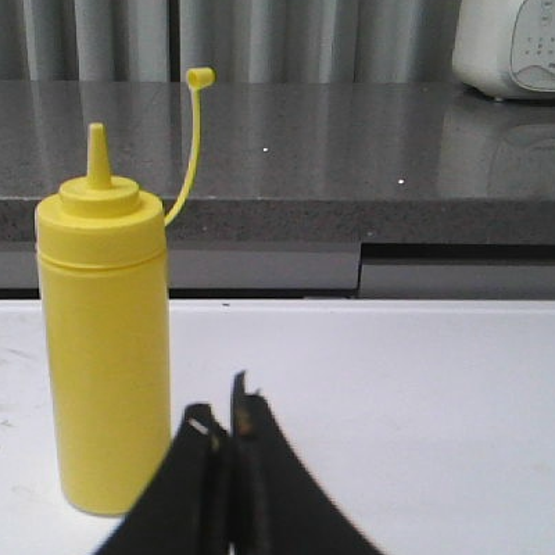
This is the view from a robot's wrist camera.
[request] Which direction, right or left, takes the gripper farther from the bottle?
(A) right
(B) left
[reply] A
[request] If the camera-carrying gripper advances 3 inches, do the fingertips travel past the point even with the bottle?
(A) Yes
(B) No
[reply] B
